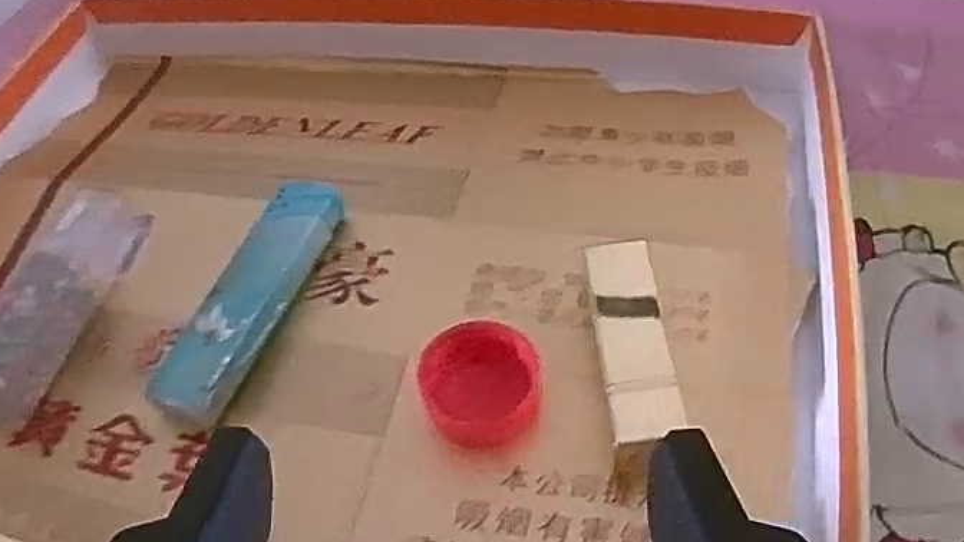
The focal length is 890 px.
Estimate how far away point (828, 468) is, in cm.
18.6
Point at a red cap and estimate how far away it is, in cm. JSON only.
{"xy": [478, 372], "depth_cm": 22.5}
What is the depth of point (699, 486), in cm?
10.2
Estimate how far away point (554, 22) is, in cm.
31.0
